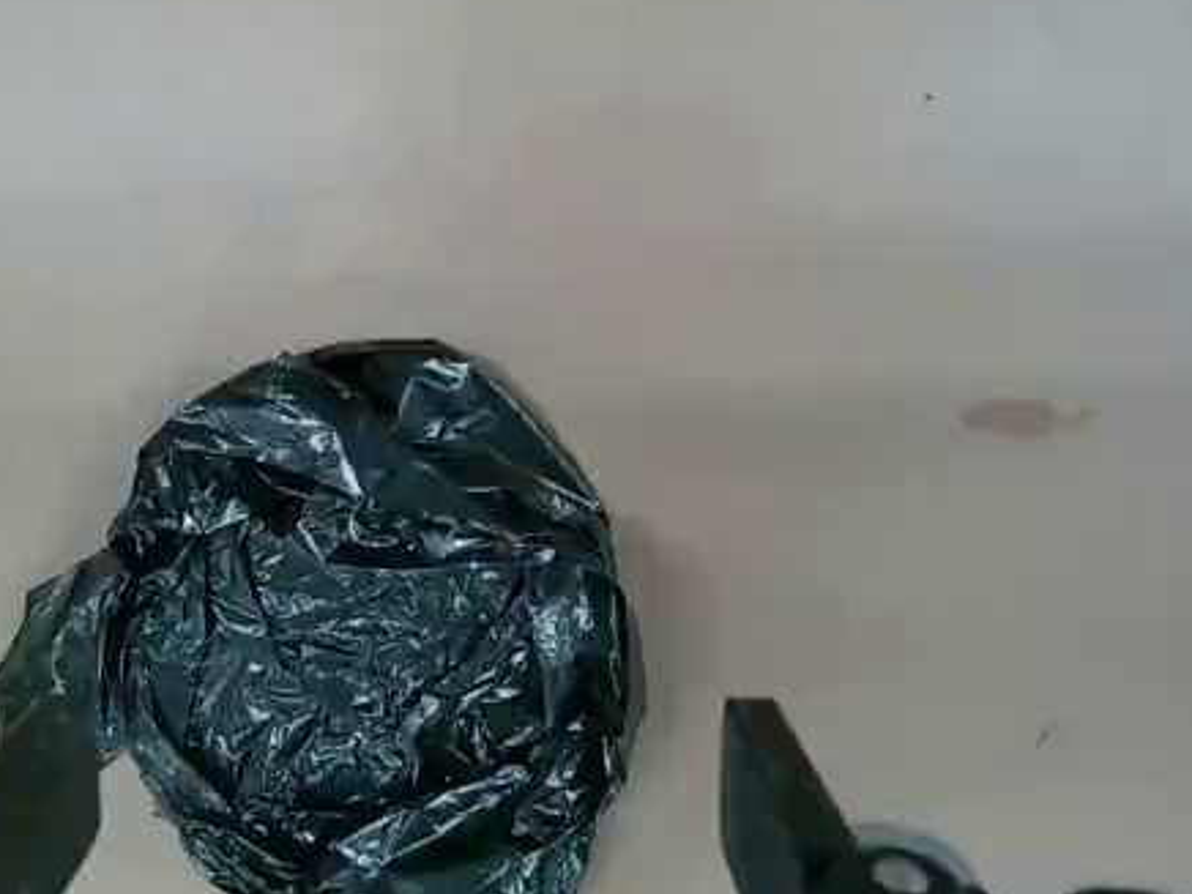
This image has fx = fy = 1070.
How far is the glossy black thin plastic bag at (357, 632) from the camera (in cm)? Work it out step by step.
True size ≈ 32.8 cm
Edges: (138, 469), (601, 813)
Size in the image = sqrt((601 - 138)^2 + (813 - 469)^2) = 577 px
Depth = focal length * true size / size in the image = 1070 * 32.8 / 577 = 60.8 cm
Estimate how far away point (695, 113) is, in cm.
59.0
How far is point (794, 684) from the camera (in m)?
0.650
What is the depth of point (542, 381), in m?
0.619
